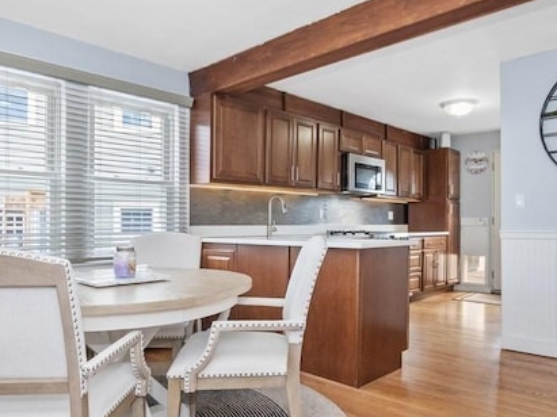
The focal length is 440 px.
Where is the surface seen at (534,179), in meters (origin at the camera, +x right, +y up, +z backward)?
(2.04, 0.23, -3.43)

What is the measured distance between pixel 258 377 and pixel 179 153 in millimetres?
2557

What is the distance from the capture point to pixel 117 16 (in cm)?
289

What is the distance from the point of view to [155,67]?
3755 mm

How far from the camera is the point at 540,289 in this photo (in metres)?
3.31

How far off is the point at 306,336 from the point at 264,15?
210cm

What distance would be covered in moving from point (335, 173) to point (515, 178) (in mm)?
1961

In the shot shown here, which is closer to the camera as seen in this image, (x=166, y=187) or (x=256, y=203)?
(x=166, y=187)

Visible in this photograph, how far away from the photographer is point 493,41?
316cm

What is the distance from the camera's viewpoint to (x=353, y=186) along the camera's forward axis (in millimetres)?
5065

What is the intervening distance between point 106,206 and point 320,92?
2.34 metres

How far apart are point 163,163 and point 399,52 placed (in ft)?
6.94

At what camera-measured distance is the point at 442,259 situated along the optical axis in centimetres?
614

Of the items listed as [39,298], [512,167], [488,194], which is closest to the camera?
[39,298]

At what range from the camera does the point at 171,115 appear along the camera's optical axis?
3852 millimetres

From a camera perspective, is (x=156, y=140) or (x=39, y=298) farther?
(x=156, y=140)

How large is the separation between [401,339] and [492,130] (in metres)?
4.41

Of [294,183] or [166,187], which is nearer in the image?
[166,187]

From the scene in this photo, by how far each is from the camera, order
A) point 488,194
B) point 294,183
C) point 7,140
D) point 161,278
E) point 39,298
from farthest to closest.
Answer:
point 488,194 → point 294,183 → point 7,140 → point 161,278 → point 39,298

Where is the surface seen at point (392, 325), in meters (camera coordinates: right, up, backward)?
(0.78, -0.80, -2.95)

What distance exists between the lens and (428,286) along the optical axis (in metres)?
5.86

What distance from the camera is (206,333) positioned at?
6.69 feet

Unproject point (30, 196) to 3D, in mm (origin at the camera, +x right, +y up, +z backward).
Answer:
(-1673, 74, -3058)
